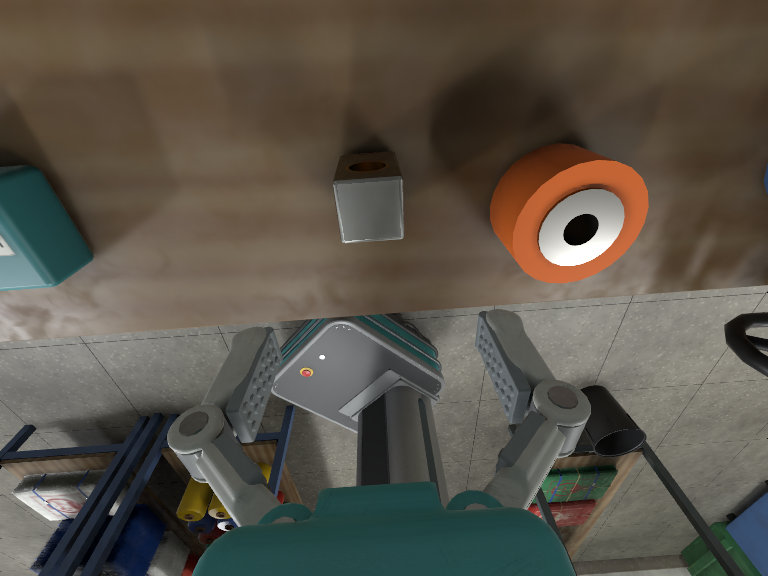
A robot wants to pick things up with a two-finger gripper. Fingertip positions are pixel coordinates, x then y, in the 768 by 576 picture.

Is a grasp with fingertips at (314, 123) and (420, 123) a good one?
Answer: No

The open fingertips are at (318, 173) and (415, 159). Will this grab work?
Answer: Yes

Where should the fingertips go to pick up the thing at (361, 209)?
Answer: [[324, 199], [415, 190]]

